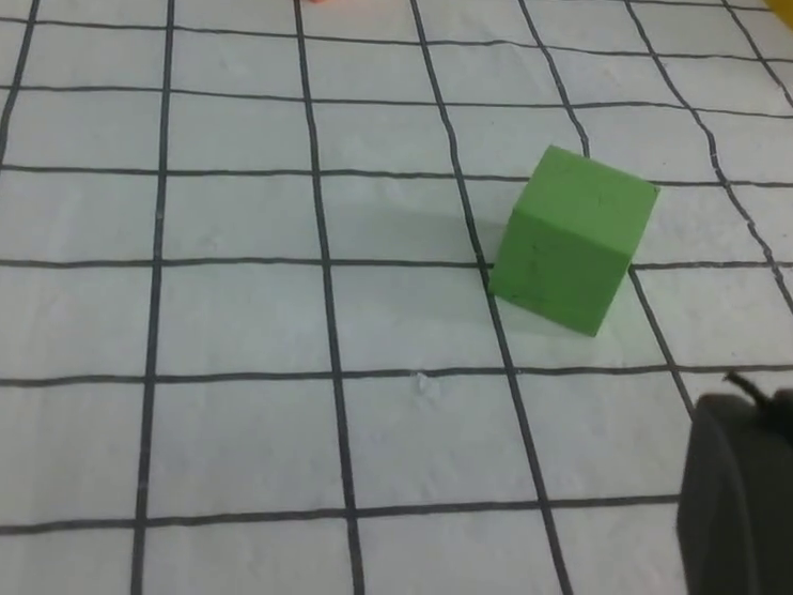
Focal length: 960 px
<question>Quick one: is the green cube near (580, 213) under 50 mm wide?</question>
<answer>Yes.</answer>
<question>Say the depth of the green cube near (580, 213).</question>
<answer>Its depth is about 263 mm.</answer>
